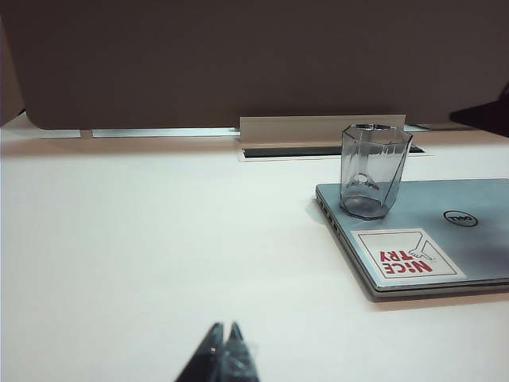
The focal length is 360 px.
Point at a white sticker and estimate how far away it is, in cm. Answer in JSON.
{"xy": [403, 254], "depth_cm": 39.6}
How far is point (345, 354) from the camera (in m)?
0.30
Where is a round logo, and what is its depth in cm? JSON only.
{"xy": [458, 218], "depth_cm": 46.8}
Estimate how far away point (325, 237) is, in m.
0.46
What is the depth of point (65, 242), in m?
0.43
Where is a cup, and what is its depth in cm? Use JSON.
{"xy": [375, 149], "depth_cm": 41.5}
